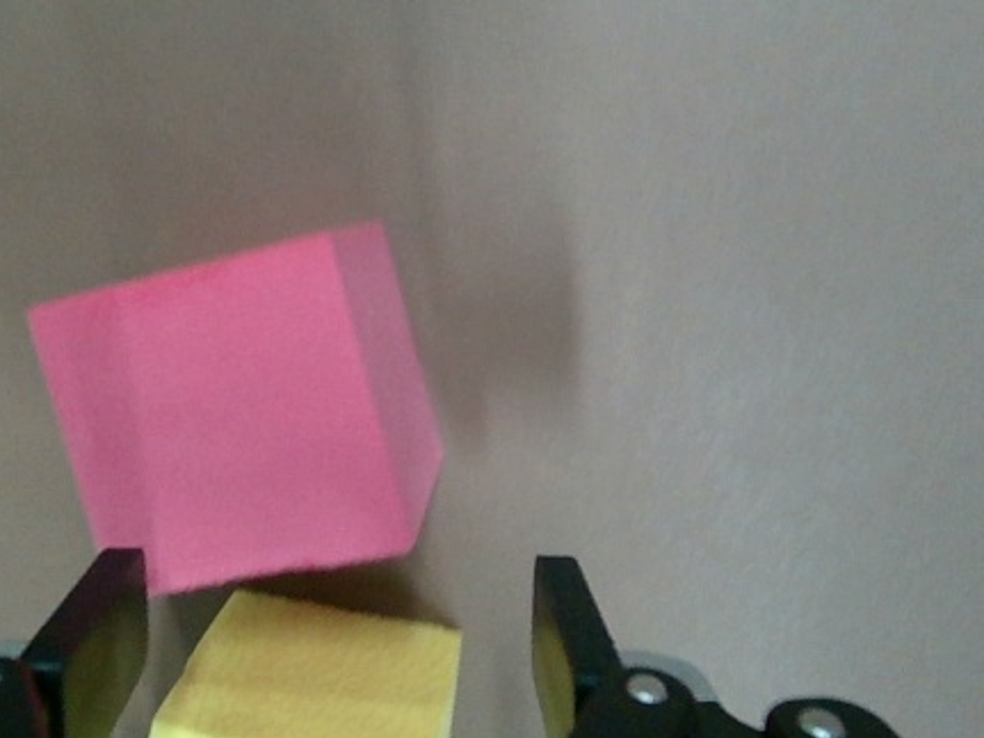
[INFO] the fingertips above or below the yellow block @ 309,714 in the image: above
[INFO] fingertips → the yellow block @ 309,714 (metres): 0.03
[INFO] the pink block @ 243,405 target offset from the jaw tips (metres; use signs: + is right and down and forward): -0.02, -0.04, +0.00
